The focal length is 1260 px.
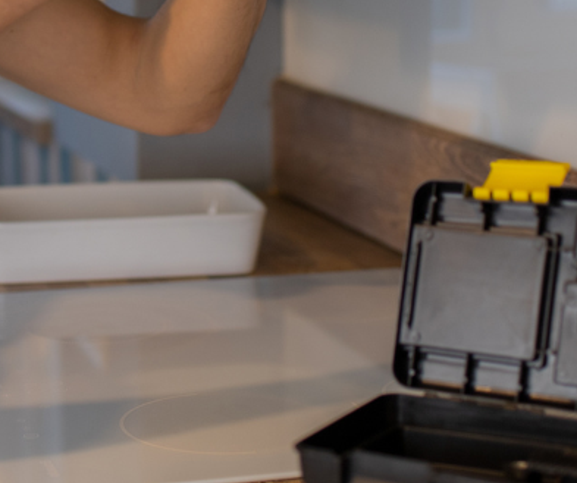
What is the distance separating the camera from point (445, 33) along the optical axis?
1.66 m

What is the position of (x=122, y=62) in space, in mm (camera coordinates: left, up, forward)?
(187, 202, 1405)

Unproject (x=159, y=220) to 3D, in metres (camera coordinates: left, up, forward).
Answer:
(0.16, 0.02, 1.54)

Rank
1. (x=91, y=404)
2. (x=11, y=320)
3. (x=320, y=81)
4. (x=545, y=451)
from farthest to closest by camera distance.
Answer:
(x=320, y=81) > (x=11, y=320) > (x=91, y=404) > (x=545, y=451)

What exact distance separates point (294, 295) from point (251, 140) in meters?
0.69

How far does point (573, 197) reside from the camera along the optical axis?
0.86m

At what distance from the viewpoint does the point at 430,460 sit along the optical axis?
860 mm

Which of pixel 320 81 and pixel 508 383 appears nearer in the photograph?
pixel 508 383

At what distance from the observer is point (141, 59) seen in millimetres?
1390

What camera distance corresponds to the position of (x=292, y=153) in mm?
2067

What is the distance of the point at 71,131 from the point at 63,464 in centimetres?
161

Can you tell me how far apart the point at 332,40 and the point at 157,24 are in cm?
65

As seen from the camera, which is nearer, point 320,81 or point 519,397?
point 519,397

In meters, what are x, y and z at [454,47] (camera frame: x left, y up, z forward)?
(-0.21, 0.25, 1.65)

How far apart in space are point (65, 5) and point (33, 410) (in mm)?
526

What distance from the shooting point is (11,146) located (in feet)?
10.2

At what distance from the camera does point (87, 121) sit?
2.35m

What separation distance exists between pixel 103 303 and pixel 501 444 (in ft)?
2.28

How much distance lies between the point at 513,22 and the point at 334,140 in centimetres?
46

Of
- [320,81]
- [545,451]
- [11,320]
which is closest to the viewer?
[545,451]

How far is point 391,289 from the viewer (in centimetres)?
153

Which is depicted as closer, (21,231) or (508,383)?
(508,383)

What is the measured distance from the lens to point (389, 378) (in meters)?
1.20
